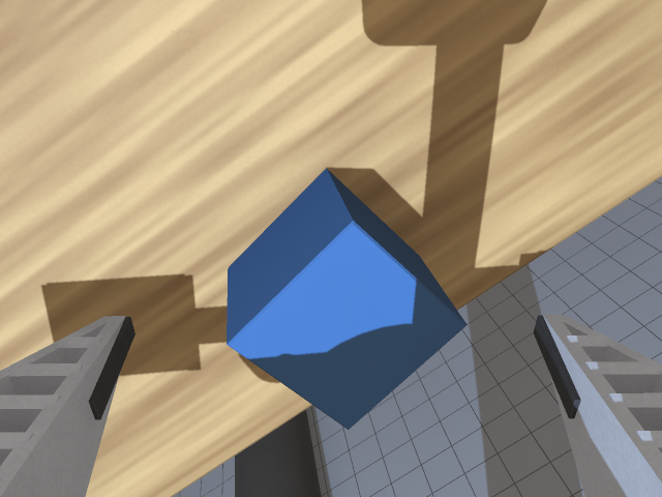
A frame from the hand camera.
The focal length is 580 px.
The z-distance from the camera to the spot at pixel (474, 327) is 66 cm.
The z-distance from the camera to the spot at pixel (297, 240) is 12 cm.
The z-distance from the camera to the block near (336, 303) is 11 cm.
